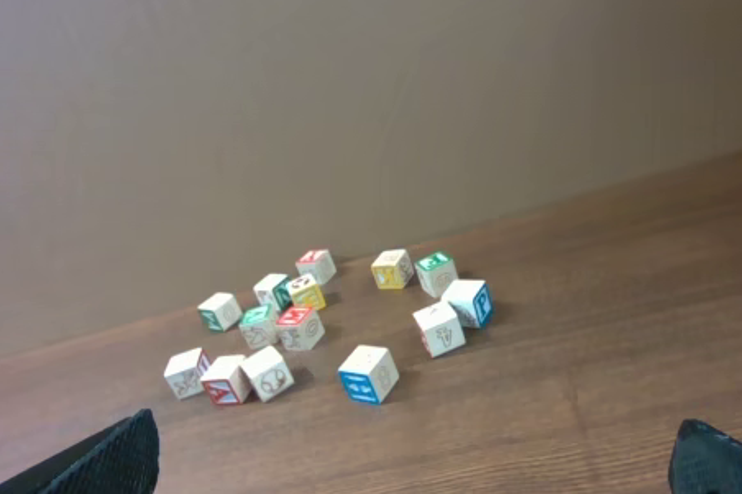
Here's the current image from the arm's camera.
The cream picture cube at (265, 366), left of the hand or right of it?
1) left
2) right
1
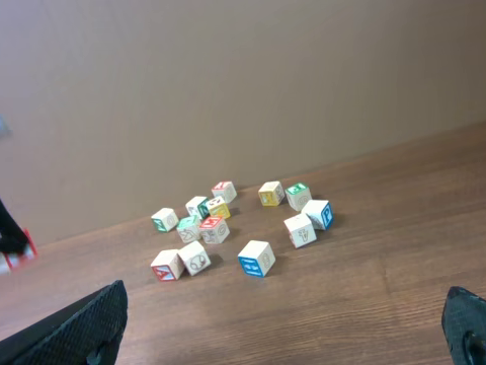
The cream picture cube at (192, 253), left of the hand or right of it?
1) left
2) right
1
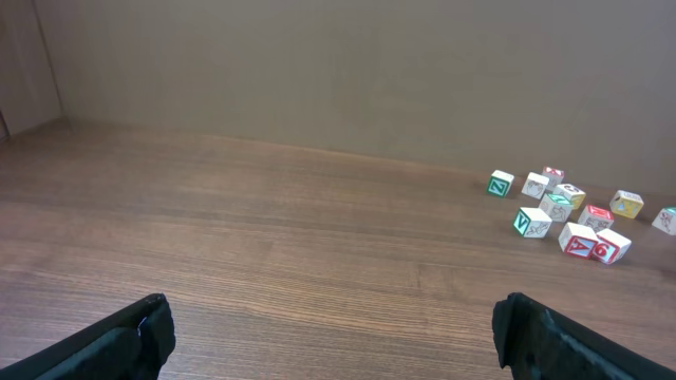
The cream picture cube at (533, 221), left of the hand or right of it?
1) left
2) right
2
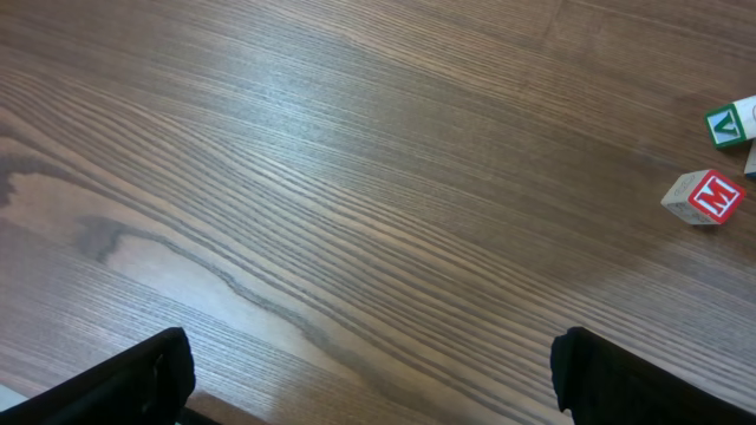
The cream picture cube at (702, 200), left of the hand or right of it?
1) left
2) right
2
